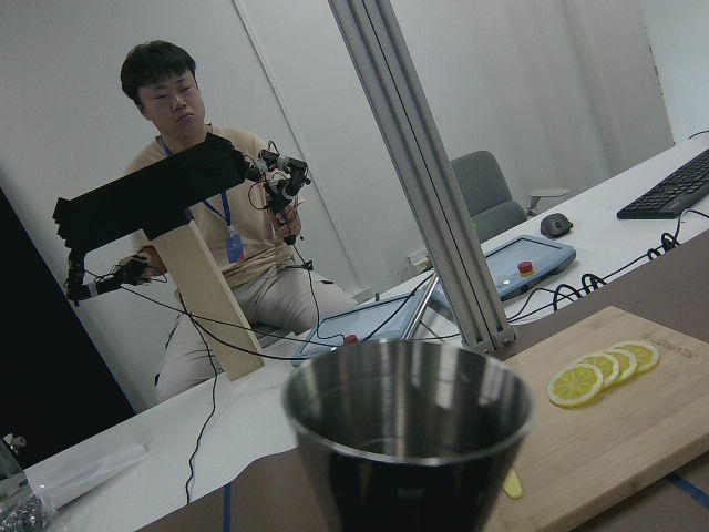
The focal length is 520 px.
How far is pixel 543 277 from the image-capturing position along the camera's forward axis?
106.7 centimetres

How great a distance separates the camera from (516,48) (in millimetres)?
2705

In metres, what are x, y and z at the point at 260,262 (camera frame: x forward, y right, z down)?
(1.667, -0.305, -0.022)

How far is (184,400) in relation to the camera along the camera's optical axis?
1.286 meters

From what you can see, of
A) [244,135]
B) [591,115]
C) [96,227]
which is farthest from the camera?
[591,115]

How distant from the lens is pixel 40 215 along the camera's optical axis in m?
2.249

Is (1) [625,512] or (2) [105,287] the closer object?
(1) [625,512]

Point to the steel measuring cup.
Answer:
(408, 444)

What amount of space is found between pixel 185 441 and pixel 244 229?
0.789m

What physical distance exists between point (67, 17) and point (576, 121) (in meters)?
2.387

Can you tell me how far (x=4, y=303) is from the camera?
2163 millimetres

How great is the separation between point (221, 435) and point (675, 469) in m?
0.834

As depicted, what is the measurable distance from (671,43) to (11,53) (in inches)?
105.79

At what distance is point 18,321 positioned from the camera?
7.175ft

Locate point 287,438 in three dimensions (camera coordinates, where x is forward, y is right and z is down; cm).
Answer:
(92.3, -12.1, 30.4)

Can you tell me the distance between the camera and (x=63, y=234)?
3.714 feet

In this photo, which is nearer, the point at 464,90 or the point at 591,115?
the point at 591,115

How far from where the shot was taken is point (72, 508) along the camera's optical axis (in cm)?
100.3
